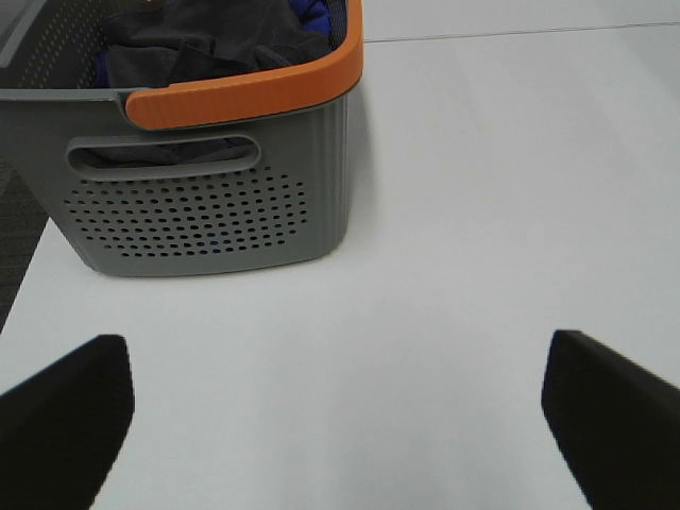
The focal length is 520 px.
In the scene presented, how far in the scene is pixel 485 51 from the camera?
2.204ft

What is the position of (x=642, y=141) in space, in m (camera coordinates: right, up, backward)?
(0.312, 0.092, -0.543)

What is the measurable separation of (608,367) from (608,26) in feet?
2.429

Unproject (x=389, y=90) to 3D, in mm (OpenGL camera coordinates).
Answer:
(61, 167, -621)

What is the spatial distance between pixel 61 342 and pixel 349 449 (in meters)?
0.238

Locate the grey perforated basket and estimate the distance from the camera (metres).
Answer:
(203, 213), 0.379 metres

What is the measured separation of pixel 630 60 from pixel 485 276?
0.398 m

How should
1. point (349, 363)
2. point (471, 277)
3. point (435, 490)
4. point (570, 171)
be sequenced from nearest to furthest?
point (435, 490), point (349, 363), point (471, 277), point (570, 171)

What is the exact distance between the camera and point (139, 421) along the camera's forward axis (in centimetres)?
36.7

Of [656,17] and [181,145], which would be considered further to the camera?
[656,17]

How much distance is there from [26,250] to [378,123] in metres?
1.244

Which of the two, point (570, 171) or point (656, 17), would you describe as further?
point (656, 17)

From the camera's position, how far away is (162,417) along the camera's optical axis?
1.207ft

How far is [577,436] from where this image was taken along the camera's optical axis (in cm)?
10.8

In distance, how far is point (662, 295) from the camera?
41.9 cm

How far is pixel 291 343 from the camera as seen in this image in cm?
40.2

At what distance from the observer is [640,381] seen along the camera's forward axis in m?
0.093

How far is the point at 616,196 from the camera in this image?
1.619 ft

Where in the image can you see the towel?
[203,48]
